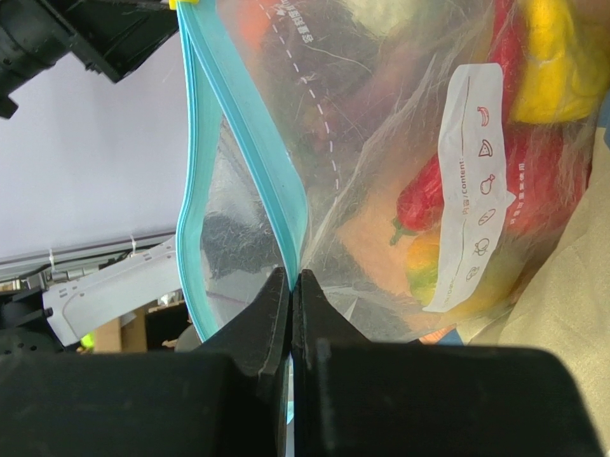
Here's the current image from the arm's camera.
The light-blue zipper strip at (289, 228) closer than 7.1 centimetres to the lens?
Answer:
No
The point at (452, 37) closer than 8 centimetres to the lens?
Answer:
No
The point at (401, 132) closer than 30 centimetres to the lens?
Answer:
Yes
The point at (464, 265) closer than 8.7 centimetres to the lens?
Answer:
No
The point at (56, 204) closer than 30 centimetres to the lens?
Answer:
No
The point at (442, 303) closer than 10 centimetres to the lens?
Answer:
No
